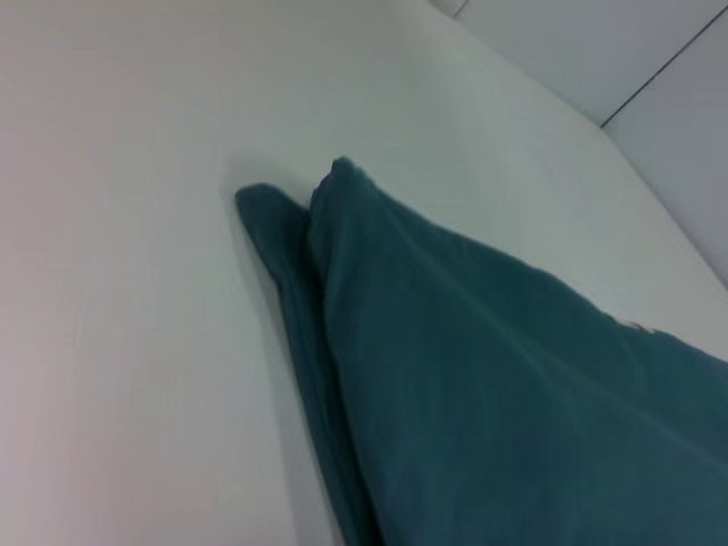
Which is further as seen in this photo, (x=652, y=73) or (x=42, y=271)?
(x=652, y=73)

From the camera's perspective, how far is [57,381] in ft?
0.66

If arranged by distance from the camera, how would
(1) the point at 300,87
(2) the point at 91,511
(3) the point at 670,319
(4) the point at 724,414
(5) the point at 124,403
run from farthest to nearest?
(3) the point at 670,319 > (4) the point at 724,414 > (1) the point at 300,87 > (5) the point at 124,403 > (2) the point at 91,511

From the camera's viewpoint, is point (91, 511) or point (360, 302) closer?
point (91, 511)

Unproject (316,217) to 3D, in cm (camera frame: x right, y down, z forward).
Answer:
(-1.8, -2.7, 31.7)

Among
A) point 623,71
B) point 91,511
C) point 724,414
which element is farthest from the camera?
point 623,71

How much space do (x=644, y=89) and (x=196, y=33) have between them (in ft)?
3.30

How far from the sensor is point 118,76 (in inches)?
13.21

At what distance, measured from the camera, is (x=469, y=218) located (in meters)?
0.51

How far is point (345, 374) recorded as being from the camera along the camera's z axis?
28.2 centimetres

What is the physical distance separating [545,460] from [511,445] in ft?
0.08

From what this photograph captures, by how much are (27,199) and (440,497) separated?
0.19 metres

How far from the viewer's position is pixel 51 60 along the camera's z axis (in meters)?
0.31

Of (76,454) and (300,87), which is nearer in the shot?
(76,454)

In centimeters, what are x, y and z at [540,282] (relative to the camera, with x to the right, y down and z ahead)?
(13.2, 0.4, 49.8)

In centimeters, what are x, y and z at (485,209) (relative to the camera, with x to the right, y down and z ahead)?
(10.2, -5.4, 54.9)

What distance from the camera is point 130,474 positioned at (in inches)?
7.74

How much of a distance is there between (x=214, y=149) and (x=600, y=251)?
1.525 ft

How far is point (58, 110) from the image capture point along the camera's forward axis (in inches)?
11.35

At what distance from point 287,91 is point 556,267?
0.26 metres

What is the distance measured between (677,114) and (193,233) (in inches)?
42.60

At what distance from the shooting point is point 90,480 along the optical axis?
188mm

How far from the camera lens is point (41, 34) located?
0.32 metres
